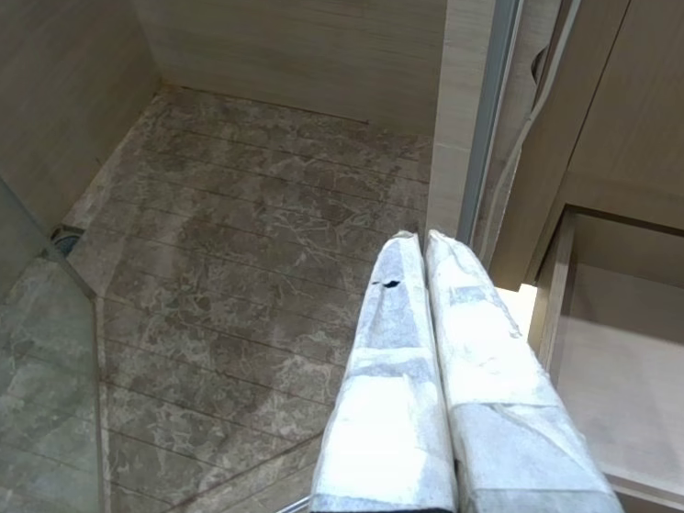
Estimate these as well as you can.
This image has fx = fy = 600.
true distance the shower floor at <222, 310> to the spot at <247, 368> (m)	0.126
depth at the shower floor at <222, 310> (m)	1.101
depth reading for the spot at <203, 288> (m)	1.130
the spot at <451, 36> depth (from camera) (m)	0.536
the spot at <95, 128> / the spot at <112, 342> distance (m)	0.472
